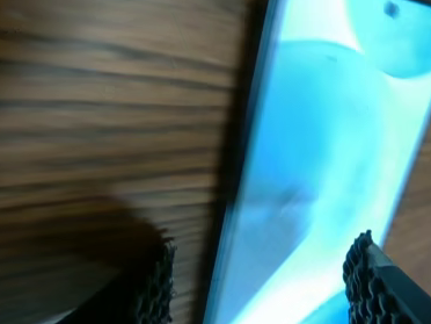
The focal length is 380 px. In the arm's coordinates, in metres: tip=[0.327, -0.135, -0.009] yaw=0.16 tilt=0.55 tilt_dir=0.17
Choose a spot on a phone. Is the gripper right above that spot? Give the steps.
Phone: pixel (337, 140)
Spot straight below the gripper: (236, 255)
Error right in the image ≈ 0.032 m
Error up in the image ≈ 0.024 m
Image right, in the arm's axes = (cos(yaw), sin(yaw)) = (cos(0.16), sin(0.16)) = (0.987, 0.159)
Image up, in the arm's axes = (-sin(yaw), cos(yaw)) = (-0.159, 0.987)
Move = error right × image right + error up × image up = 0.032 × (0.987, 0.159) + 0.024 × (-0.159, 0.987) = (0.028, 0.029) m
Target = tip + move = (0.327, -0.135) + (0.028, 0.029) = (0.355, -0.106) m
Distance to move = √(0.028² + 0.029²) = 0.040 m
Lined up (within 0.02 m)? 0.040 ≥ 0.02, so no
